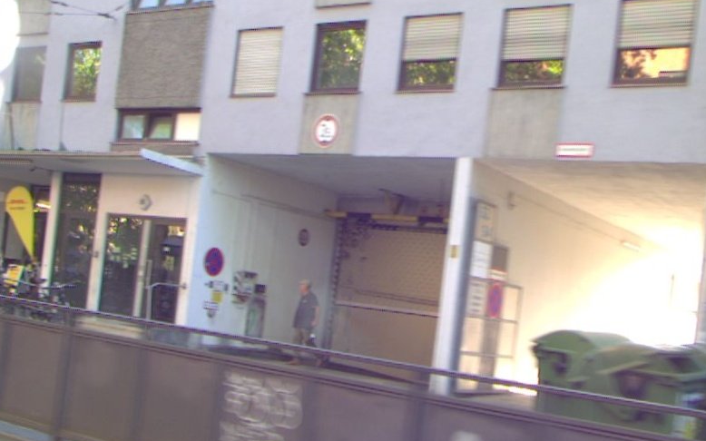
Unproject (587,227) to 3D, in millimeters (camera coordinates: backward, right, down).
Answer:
(-19344, 5149, 143)

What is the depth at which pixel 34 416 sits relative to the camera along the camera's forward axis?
640cm

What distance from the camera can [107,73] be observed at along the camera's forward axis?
20.9 m

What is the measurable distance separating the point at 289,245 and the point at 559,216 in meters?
6.38

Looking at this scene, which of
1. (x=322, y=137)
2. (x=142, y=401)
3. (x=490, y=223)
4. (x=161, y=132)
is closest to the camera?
(x=142, y=401)

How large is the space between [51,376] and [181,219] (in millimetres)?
12771

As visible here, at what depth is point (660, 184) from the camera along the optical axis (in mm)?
14709

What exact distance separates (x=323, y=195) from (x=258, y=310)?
11.1 feet

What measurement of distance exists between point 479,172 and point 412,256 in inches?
395

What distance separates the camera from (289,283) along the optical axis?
2104cm

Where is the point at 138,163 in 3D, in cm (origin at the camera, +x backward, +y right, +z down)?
(-1812, -415, -102)

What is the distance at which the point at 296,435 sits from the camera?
5.02 metres

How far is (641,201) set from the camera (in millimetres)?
16749

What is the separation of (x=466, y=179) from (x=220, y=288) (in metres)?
6.62

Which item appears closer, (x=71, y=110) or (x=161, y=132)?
(x=161, y=132)

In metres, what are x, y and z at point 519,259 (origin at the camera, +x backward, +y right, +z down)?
(-16.75, 3.17, 0.72)

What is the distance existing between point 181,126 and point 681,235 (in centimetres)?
1162

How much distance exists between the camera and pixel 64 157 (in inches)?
747

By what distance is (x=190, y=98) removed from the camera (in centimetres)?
1910

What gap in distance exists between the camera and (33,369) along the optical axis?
6461 mm

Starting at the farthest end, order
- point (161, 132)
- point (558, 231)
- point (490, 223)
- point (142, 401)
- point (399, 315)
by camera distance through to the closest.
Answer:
point (399, 315) → point (161, 132) → point (558, 231) → point (490, 223) → point (142, 401)

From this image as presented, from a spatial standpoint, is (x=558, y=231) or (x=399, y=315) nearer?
(x=558, y=231)

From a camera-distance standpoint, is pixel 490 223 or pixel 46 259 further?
pixel 46 259
